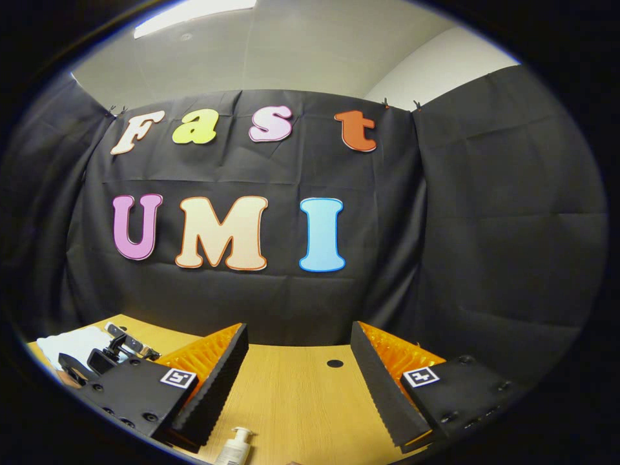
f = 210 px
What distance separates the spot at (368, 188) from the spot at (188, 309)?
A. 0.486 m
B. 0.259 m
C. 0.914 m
C
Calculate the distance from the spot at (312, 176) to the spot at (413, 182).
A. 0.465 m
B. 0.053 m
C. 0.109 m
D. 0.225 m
A
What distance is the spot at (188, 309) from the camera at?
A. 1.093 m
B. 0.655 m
B
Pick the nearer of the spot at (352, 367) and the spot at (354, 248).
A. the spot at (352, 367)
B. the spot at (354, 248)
A
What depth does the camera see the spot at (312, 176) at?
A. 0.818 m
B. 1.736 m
A
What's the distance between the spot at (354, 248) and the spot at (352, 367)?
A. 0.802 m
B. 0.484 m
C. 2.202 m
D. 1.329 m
B
